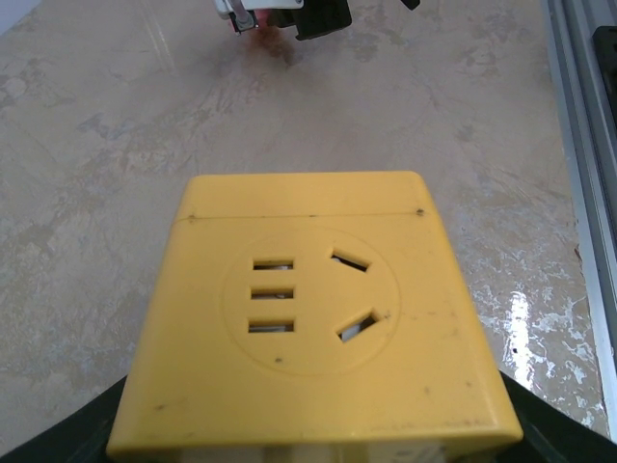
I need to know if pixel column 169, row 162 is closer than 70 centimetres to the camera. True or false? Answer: True
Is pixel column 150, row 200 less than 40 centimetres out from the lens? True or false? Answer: True
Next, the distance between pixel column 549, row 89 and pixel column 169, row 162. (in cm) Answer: 39.5
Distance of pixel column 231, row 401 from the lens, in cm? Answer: 5.3
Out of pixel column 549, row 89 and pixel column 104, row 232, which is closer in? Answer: pixel column 104, row 232
